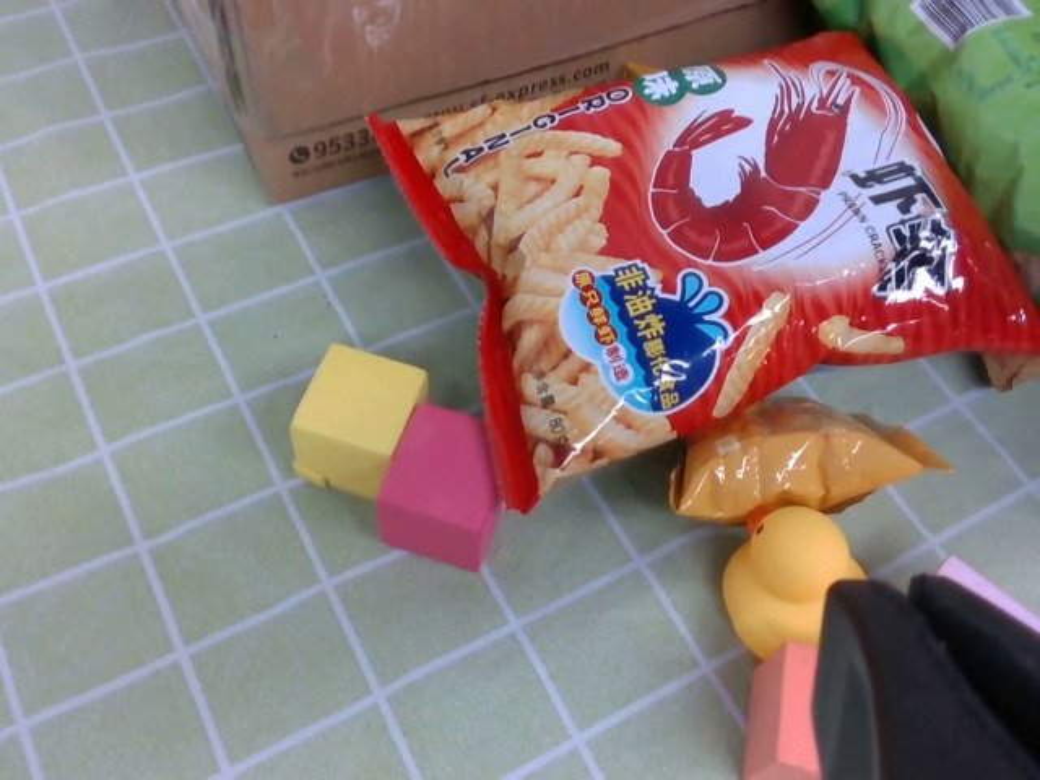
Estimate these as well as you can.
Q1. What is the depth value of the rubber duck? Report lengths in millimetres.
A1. 313 mm

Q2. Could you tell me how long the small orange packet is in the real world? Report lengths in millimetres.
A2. 84 mm

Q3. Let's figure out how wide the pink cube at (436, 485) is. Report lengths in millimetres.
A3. 38 mm

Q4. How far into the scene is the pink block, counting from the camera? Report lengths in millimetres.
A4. 288 mm

